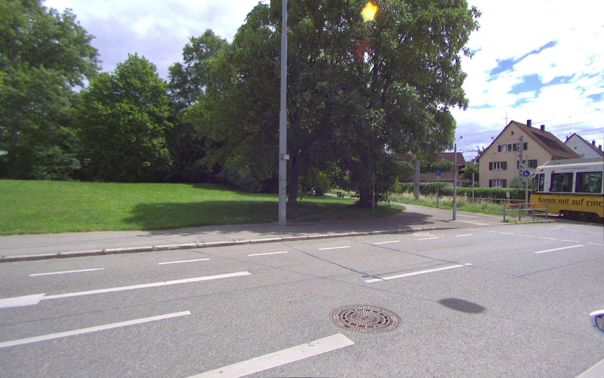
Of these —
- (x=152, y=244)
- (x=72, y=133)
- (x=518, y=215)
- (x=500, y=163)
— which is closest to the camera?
(x=152, y=244)

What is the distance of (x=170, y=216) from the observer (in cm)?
1296

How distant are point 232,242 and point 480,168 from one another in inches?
2234

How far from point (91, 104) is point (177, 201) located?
77.2 ft

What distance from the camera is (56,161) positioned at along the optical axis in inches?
1460

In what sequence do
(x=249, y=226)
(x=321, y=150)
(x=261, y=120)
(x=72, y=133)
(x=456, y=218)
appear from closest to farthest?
1. (x=249, y=226)
2. (x=321, y=150)
3. (x=261, y=120)
4. (x=456, y=218)
5. (x=72, y=133)

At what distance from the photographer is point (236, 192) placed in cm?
2901

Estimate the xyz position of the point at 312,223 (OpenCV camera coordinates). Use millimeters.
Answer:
(337, 1235, 12373)

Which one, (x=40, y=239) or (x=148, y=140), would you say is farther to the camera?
(x=148, y=140)

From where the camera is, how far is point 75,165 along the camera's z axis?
37.1m

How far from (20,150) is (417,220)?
159 ft

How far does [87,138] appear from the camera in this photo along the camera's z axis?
32.8 metres

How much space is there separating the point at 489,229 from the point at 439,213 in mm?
5877

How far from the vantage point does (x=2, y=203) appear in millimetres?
13961

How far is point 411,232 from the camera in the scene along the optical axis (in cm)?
1136

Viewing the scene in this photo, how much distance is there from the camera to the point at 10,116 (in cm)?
3888

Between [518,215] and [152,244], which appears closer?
[152,244]

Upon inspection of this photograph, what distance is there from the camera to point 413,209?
20.9 metres

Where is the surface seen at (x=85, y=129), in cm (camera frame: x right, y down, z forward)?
(-2305, -626, 3260)

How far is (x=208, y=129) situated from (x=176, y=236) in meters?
8.27

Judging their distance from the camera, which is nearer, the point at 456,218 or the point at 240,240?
the point at 240,240

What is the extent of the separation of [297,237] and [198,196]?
14424 millimetres

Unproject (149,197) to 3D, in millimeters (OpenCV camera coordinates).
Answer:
(-9838, 380, 19644)
